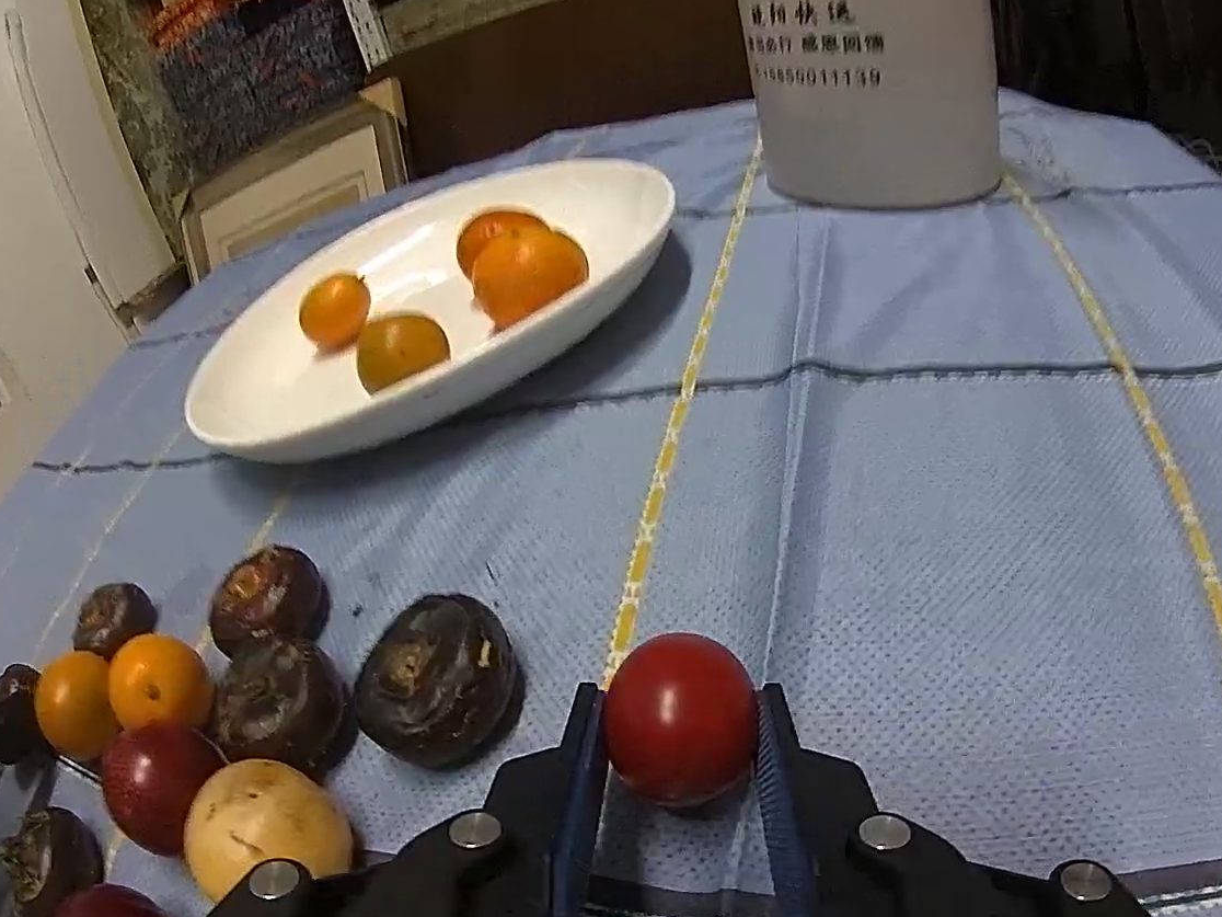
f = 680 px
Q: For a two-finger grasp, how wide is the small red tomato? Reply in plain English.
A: About 0.027 m, judging by the image.
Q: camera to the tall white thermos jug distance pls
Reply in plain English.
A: It's about 0.230 m away.
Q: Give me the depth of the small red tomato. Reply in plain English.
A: Depth: 0.111 m.
